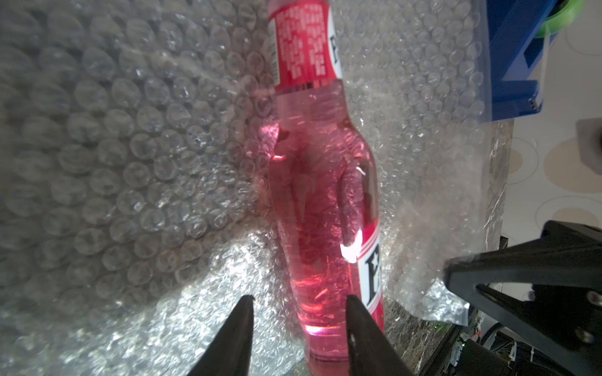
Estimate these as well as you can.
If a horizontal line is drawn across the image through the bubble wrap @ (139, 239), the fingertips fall below it.
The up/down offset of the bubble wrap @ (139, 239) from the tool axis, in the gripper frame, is 28 millimeters up.
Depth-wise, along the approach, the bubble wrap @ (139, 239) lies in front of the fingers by 10 millimeters.
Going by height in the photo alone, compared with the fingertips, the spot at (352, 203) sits higher.
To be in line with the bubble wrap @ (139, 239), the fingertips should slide 69 millimeters to the left.
